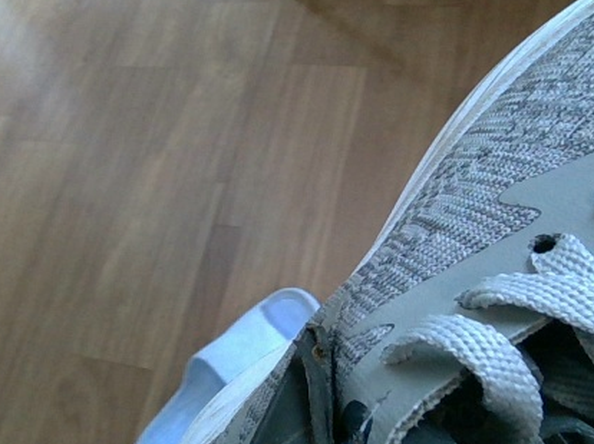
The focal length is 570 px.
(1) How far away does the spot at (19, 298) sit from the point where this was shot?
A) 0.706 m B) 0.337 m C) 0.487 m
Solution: A) 0.706 m
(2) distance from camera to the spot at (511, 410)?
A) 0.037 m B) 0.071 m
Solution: B) 0.071 m
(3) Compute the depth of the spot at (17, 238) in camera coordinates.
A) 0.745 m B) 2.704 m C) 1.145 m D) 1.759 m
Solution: A) 0.745 m
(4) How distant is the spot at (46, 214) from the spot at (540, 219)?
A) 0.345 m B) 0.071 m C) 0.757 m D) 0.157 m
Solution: C) 0.757 m
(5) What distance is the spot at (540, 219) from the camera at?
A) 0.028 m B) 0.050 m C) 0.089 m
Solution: C) 0.089 m
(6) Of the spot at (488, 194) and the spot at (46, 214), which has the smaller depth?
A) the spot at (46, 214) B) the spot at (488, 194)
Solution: B) the spot at (488, 194)
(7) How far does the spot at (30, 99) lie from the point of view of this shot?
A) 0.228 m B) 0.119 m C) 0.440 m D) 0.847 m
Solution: D) 0.847 m
